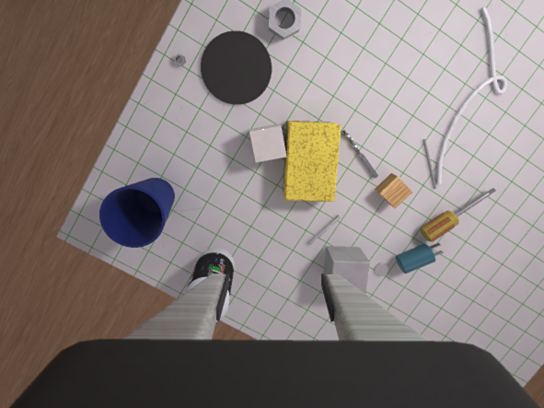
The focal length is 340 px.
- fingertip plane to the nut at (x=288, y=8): 306 millimeters
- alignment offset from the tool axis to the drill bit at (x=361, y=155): 117 millimeters to the right, then 9 millimeters up
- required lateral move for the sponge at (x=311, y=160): right
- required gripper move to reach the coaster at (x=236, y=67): 50 millimeters to the left, then 123 millimeters up, then 317 millimeters forward
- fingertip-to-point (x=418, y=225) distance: 408 millimeters
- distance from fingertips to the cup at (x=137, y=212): 353 millimeters
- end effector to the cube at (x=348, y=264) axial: 286 millimeters
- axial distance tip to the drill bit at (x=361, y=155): 327 millimeters
